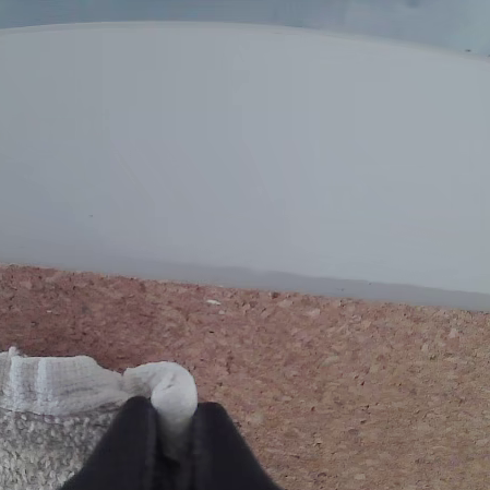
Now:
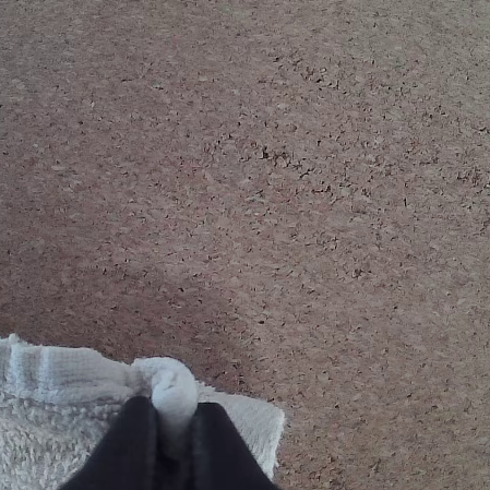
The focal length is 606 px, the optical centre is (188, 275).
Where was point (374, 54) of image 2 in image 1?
out of view
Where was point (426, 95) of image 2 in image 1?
out of view
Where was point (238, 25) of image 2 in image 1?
out of view
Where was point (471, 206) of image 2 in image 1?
out of view
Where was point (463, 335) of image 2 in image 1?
out of view
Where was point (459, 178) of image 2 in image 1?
out of view
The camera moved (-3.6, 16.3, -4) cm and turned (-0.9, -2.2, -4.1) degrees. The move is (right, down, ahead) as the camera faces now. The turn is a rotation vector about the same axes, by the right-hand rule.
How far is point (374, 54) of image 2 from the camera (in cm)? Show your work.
Match in image 1: out of view, so can't triangulate
Estimated depth ≈ 13.9 cm
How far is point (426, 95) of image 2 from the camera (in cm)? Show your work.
Match in image 1: out of view, so can't triangulate
Estimated depth ≈ 13.6 cm
